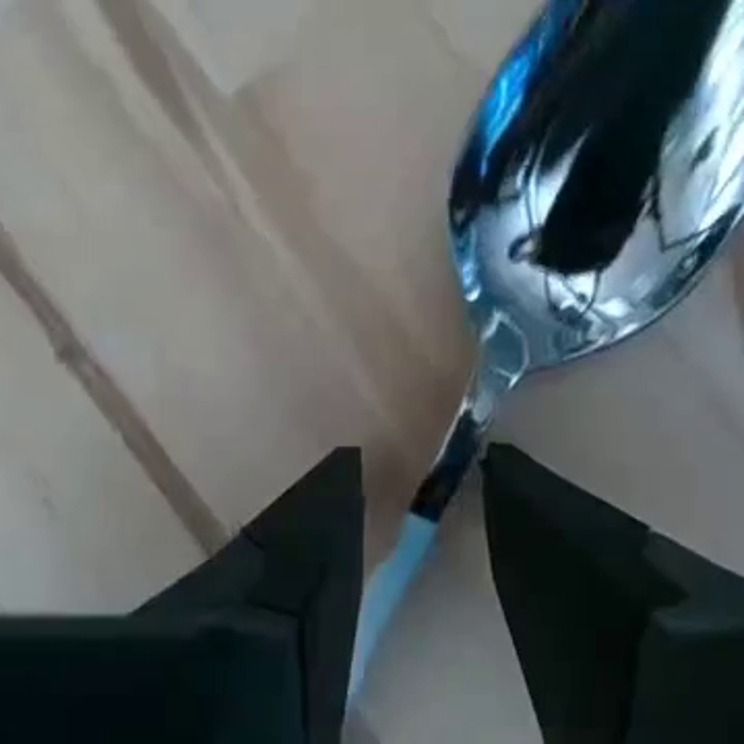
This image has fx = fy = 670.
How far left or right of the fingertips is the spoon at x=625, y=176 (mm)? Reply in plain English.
I'd say 28 mm to the right.
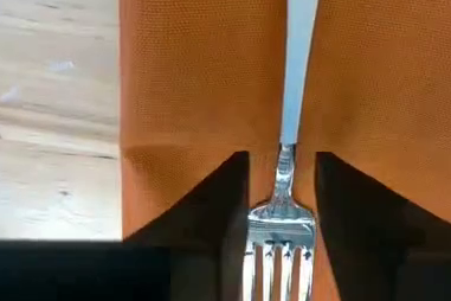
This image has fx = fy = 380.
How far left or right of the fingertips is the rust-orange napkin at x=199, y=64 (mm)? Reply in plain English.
I'd say 23 mm to the left.
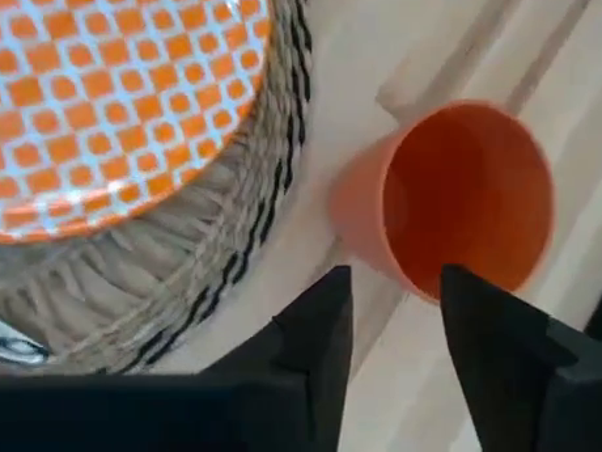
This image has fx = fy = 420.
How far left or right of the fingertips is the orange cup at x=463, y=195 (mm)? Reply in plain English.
I'd say 47 mm to the right.
